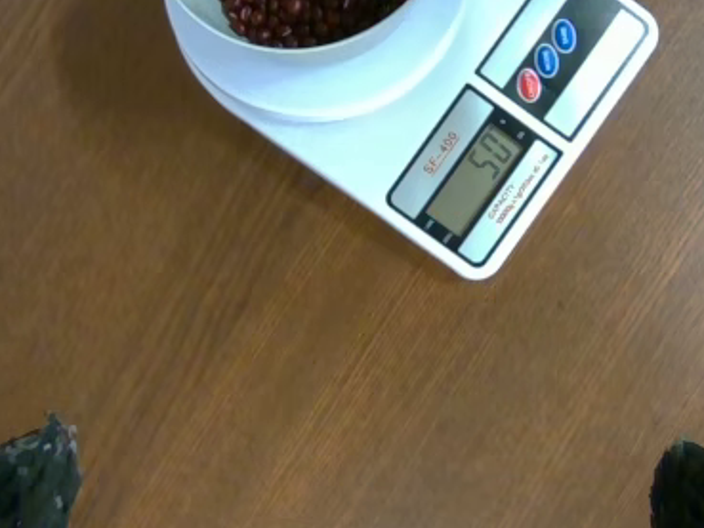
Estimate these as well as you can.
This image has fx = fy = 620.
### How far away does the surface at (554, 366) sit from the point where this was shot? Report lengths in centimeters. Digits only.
29.5

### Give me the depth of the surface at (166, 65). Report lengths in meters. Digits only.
0.328

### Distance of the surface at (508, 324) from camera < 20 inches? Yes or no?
Yes

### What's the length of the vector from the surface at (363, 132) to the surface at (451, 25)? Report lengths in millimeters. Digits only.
63

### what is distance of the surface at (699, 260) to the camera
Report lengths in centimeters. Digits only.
29.1

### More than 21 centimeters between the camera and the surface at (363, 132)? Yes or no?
Yes

